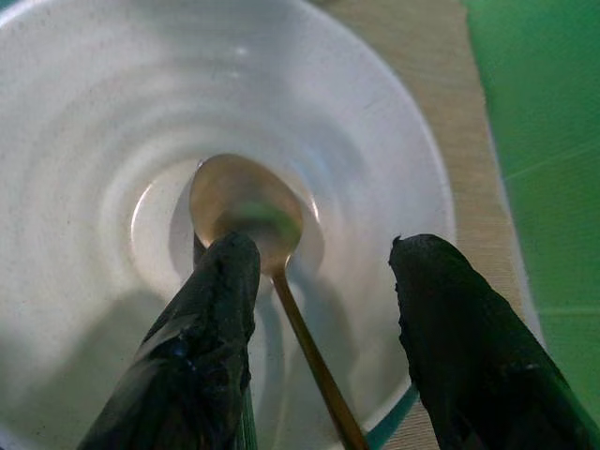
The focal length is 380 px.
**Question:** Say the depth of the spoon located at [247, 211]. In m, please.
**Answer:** 0.148 m

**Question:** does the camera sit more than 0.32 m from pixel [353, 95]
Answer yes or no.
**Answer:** no

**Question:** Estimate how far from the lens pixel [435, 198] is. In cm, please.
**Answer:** 13.2 cm

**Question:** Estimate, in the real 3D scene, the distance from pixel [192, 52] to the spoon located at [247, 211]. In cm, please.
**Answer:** 6.0 cm

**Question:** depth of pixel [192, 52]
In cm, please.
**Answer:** 13.0 cm

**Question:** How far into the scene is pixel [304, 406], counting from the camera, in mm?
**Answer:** 111 mm

